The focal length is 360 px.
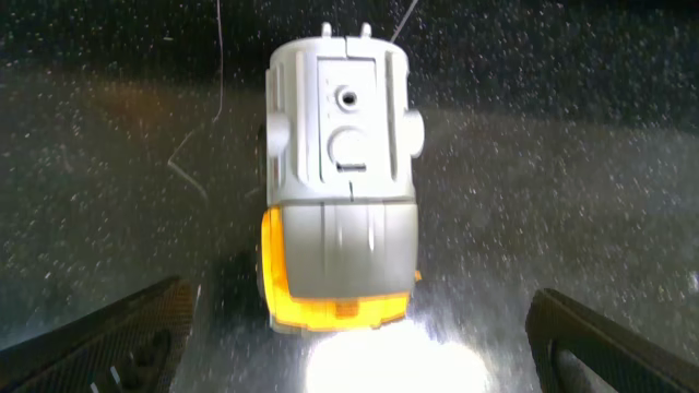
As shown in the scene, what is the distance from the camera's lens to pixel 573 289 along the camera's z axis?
18.3 cm

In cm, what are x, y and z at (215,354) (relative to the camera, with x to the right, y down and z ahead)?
(-5.5, 6.9, 15.5)

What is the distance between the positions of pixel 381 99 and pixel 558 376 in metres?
0.084

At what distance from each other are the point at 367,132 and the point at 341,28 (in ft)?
0.339

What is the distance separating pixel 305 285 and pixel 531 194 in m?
0.142

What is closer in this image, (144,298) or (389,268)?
(144,298)

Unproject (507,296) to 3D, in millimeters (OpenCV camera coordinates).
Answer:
(83, 50, 178)

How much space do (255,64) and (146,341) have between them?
0.439 feet

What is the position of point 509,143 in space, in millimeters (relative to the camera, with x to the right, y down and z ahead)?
(89, -29, 187)

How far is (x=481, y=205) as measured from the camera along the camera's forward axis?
0.593 feet

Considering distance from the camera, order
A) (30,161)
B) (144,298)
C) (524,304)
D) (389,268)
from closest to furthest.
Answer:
(144,298) → (389,268) → (30,161) → (524,304)

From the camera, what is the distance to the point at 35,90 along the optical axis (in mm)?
156

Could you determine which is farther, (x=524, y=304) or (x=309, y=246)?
(x=524, y=304)

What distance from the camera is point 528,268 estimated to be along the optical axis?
181 mm

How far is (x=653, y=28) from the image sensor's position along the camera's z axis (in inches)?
8.22

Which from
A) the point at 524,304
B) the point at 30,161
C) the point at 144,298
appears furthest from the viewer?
the point at 524,304

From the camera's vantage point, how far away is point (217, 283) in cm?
15.8

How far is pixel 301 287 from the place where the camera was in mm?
100

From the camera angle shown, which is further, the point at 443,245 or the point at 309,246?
the point at 443,245

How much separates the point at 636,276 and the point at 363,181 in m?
0.183

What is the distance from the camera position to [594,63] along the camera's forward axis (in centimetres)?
20.1

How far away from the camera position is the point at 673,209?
19.7cm
